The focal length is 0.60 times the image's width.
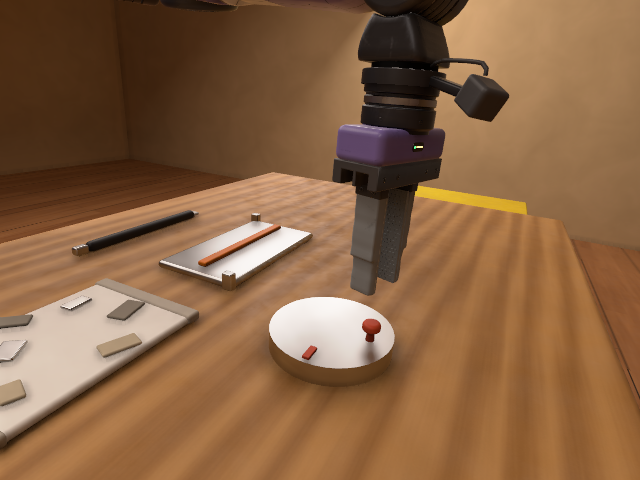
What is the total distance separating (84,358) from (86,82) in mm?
5513

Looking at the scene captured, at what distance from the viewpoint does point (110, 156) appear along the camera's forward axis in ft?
17.321

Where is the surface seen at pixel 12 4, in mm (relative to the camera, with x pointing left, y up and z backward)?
(3101, 2375, -3947)

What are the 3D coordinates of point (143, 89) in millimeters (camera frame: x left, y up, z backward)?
(2290, 1953, -5079)

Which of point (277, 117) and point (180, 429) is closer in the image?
point (180, 429)

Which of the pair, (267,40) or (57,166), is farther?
(57,166)

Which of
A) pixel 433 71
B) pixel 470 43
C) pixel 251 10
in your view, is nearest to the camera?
pixel 433 71

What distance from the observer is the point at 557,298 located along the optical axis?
23.49 inches

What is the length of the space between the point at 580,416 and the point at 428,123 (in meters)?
0.308

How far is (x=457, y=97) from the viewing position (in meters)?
0.282

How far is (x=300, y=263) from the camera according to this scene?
2.140ft

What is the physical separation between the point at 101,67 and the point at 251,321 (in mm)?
5641

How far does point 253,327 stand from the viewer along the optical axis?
1.535 feet

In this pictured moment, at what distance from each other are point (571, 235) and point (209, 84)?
4.126m

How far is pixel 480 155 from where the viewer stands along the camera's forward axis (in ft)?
11.766

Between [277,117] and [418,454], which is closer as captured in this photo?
[418,454]

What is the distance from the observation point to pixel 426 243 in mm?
787

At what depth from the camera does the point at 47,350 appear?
388mm

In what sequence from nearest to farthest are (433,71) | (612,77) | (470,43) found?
(433,71) → (612,77) → (470,43)

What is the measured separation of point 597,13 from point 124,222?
3.705 meters

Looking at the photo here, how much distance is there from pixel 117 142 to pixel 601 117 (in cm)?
548.1

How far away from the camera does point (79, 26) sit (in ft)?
14.996

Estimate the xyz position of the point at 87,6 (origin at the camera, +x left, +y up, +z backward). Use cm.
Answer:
(273.5, 274.7, -460.5)
